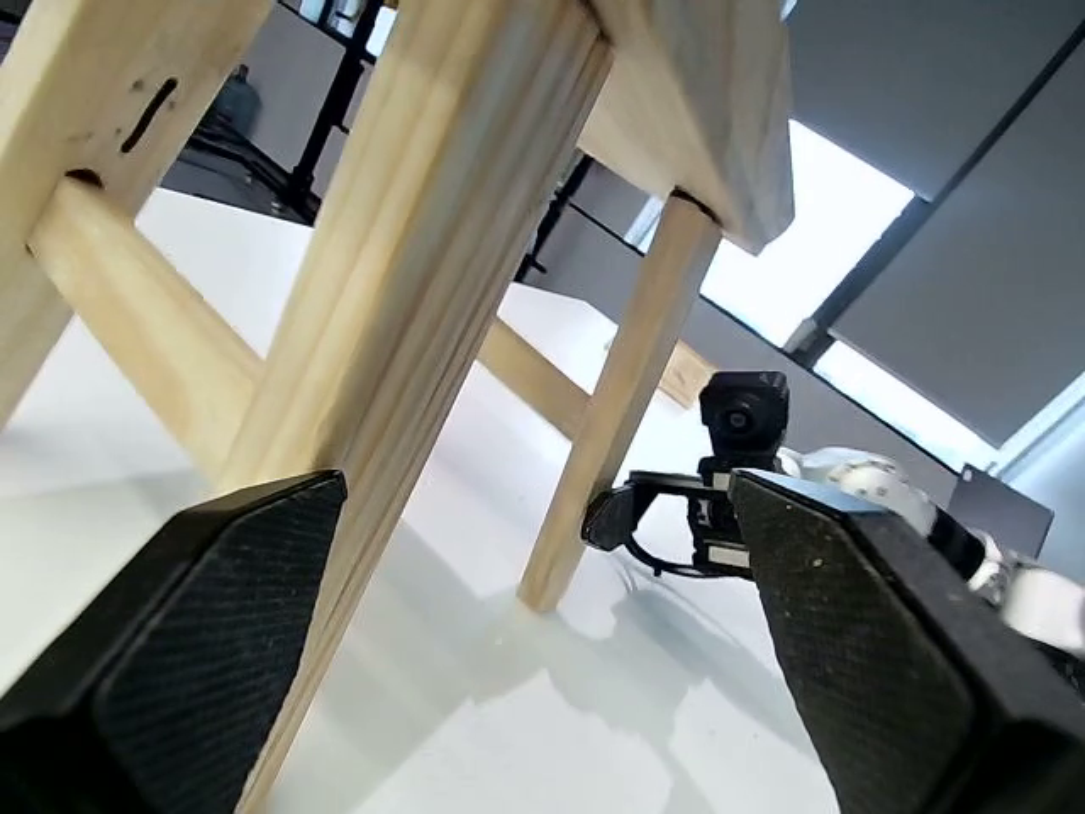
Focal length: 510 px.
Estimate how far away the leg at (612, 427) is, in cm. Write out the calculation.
Real size ≈ 22.9 cm
Edges: (541, 609), (699, 207)
Size in the image = √((699 - 541)² + (609 - 207)²) = 432 px
Distance = focal length × real size / size in the image = 510 × 22.9 / 432 = 27.0 cm
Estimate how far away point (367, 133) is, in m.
0.104
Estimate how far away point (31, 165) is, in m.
0.167
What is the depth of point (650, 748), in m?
0.265
